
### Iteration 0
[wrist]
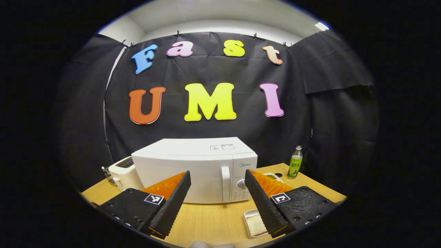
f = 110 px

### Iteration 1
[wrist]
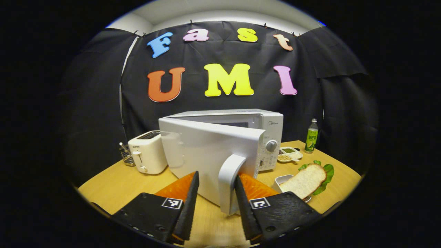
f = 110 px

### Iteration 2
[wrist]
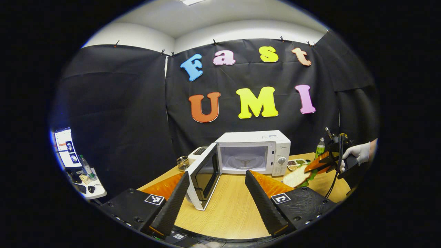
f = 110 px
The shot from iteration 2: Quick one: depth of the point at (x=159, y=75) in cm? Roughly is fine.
98
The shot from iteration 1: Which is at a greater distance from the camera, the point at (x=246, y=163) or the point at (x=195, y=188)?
point at (x=246, y=163)
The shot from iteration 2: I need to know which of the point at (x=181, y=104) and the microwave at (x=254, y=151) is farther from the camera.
point at (x=181, y=104)
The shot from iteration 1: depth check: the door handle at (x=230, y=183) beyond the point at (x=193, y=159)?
No.
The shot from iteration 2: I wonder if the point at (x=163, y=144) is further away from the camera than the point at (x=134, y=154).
Yes.
